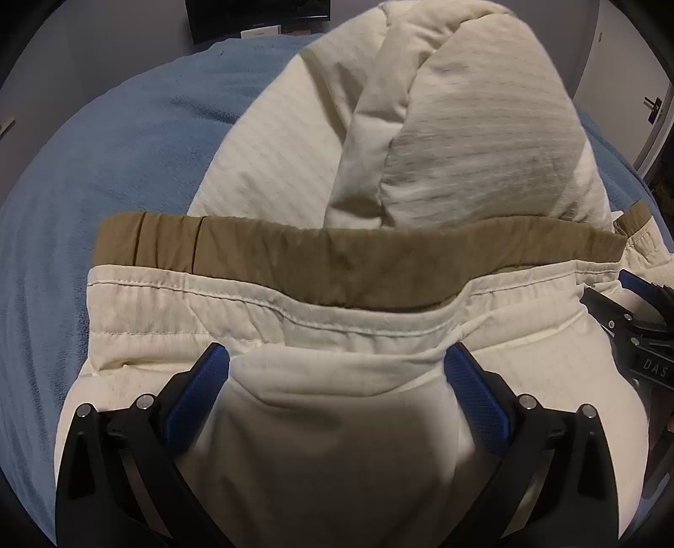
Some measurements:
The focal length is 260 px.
How far from the camera would you say the surface at <418, 476> is? Give it in cm.
Answer:
Its depth is about 8.2 centimeters.
If I'm looking through this camera, how far away is the surface at <416, 494>? Give it in cm.
Answer:
Approximately 7.7 centimeters.
The surface at <381, 460> and the surface at <215, 290>: which one is nearer to the camera?
Answer:
the surface at <381, 460>
depth from camera for the surface at <360, 284>
Give it in cm.
Answer:
About 11.1 centimeters.
Find the distance between the surface at <346, 467> and the surface at <215, 290>. Give it in cm.
Answer:
roughly 10.0 centimeters
Please report the distance between the lens and the surface at <401, 463>. Give it in cm.
Answer:
Depth: 8.6 centimeters.
How far is the surface at <360, 284> located from the surface at <416, 494>? Give it in cm.
Answer:
About 9.8 centimeters apart.
What distance is the surface at <346, 467> from the camera at? Give it in cm.
Answer:
8.7 centimeters.
